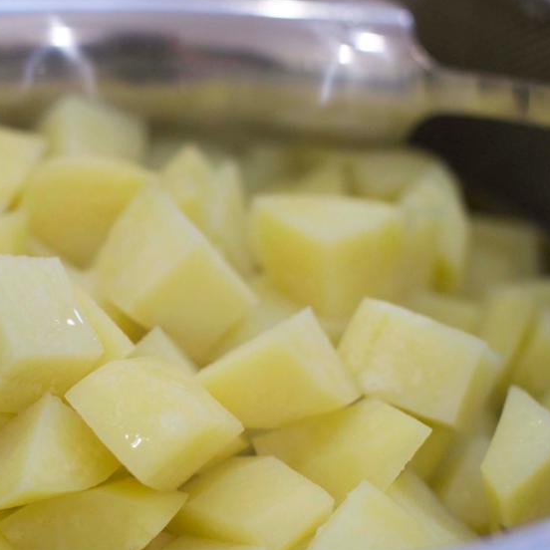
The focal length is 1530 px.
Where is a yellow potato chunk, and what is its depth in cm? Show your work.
Position in the image: (93, 524)
Edges: (7, 538), (178, 508)
Size in the image = √((178 - 7)² + (538 - 508)²) = 174 px
Real size ≈ 3.3 cm
Distance = focal length · real size / size in the image = 1530 · 3.3 / 174 = 29.0 cm
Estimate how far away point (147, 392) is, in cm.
29.1
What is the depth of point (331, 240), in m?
0.346
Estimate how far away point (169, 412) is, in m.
0.290
